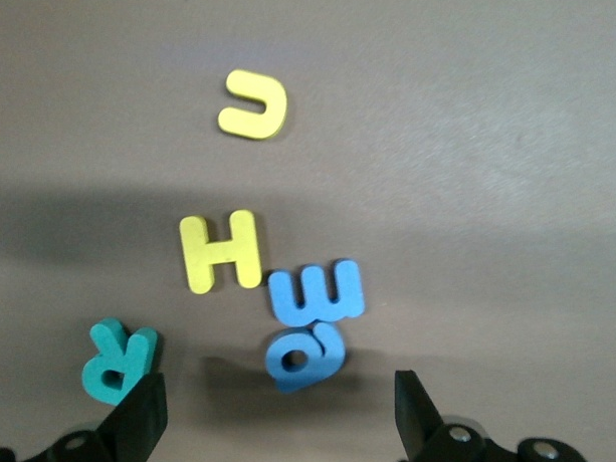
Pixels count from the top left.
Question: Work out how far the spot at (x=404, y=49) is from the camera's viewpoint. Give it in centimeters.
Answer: 15.5 cm

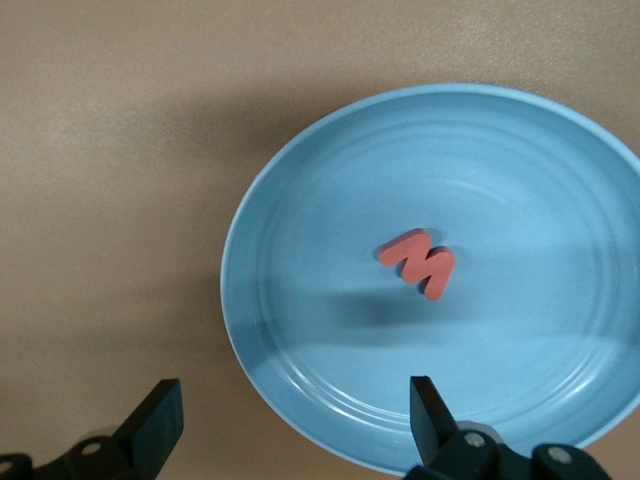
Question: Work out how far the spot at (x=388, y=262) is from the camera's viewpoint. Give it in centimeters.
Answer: 18.5 cm

